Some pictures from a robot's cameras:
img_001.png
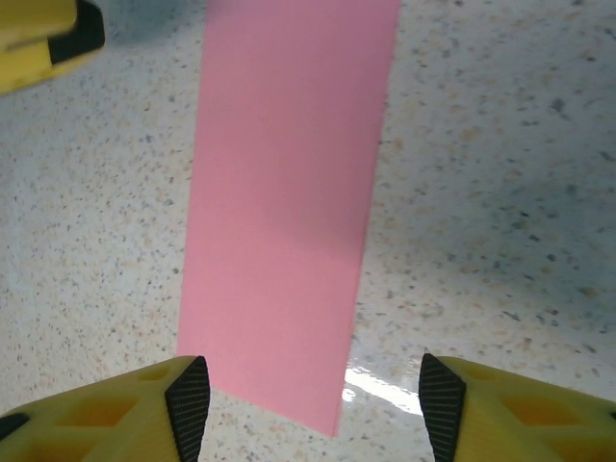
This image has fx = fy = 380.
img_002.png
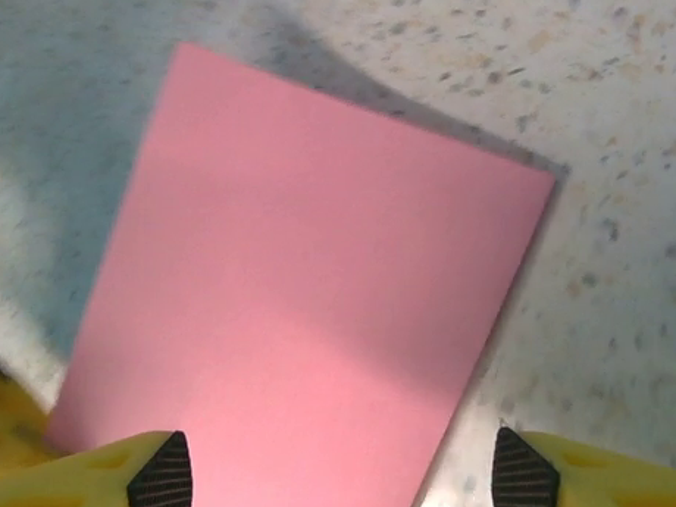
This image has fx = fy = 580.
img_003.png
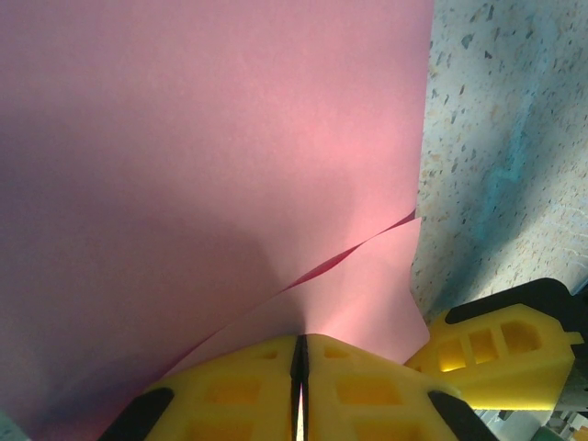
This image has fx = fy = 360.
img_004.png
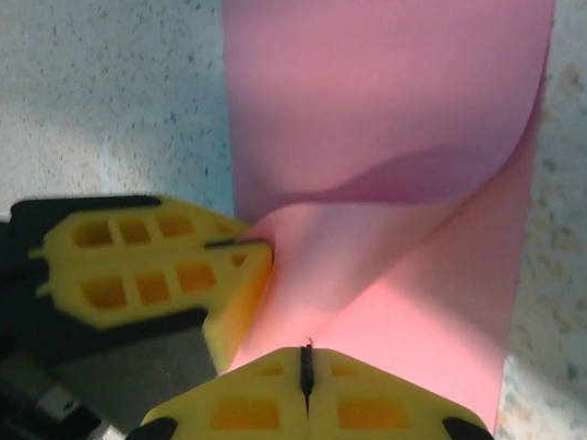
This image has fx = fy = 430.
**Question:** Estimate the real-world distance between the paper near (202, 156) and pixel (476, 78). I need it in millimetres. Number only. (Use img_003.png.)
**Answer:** 79

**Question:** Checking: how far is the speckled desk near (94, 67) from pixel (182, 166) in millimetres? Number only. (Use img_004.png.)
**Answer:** 92

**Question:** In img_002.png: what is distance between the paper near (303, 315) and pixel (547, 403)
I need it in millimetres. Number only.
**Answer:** 56

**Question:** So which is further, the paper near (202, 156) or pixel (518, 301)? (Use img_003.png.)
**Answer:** pixel (518, 301)

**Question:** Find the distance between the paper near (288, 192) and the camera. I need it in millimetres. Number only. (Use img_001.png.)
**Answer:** 165

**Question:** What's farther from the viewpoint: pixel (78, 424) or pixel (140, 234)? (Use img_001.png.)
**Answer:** pixel (140, 234)

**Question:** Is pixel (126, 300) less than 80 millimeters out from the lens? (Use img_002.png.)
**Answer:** no

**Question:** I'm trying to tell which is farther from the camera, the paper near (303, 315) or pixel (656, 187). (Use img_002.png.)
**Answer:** paper near (303, 315)

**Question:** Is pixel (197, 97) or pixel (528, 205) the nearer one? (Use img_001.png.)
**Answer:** pixel (528, 205)

